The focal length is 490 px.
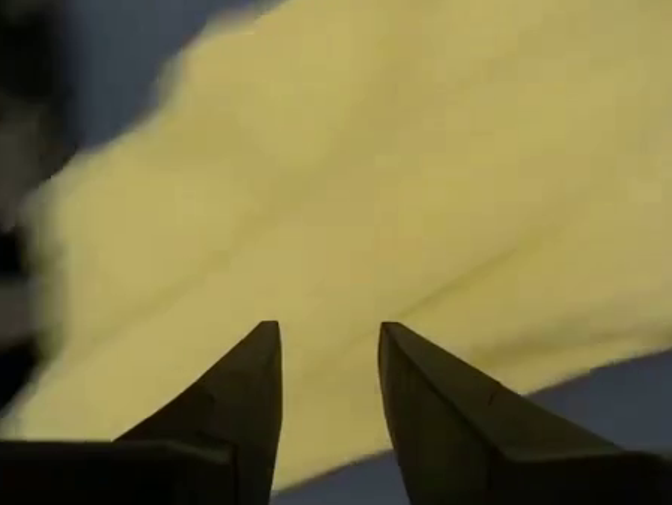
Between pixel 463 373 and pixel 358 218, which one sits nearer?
pixel 463 373

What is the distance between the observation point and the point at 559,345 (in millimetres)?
162

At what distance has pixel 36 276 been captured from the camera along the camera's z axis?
0.221 meters

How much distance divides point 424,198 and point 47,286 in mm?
179

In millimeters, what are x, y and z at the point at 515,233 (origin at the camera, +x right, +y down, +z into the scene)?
(59, -6, 168)

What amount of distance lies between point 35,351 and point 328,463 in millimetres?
154

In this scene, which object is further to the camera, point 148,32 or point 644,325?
point 148,32

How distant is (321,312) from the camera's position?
0.605 ft

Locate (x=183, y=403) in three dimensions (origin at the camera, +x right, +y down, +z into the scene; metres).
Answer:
(-0.021, 0.021, 0.065)

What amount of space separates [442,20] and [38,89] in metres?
0.194

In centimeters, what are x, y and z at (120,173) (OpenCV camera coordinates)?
(-10.0, -3.7, 21.4)

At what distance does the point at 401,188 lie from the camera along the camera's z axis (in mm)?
179

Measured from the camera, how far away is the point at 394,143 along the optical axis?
0.181 m

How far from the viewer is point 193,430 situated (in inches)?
2.30

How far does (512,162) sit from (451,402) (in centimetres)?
11.7

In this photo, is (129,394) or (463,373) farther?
(129,394)

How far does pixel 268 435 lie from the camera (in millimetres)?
84

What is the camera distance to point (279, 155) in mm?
194

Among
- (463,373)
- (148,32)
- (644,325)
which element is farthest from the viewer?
(148,32)

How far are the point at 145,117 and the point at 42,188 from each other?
68 mm

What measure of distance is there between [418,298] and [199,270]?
0.090 meters

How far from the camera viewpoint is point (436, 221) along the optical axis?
6.88 inches

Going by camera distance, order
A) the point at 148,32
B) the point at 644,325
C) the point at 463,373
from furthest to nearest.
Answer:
the point at 148,32 → the point at 644,325 → the point at 463,373
